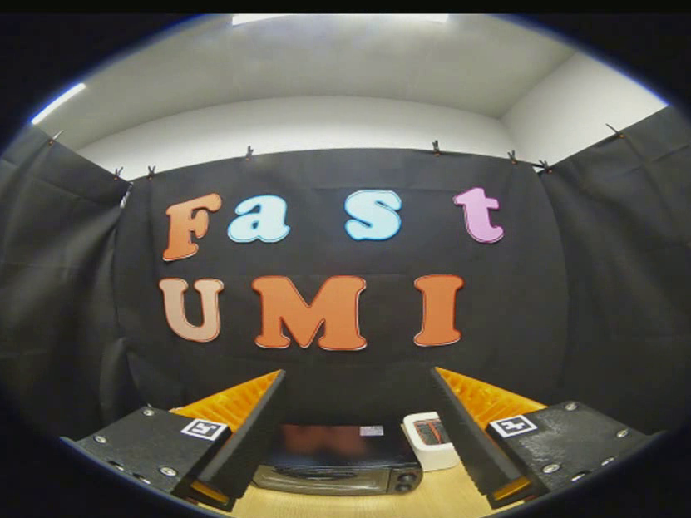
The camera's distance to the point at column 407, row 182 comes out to 104 cm.
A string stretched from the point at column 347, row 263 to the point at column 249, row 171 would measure 63 cm.
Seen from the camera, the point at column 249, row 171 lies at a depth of 107 cm.
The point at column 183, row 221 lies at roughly 103 cm from the camera.
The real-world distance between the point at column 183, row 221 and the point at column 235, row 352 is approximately 68 cm.
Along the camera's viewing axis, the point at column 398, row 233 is 98 cm out.
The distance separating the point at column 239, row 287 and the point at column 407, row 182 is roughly 80 cm.
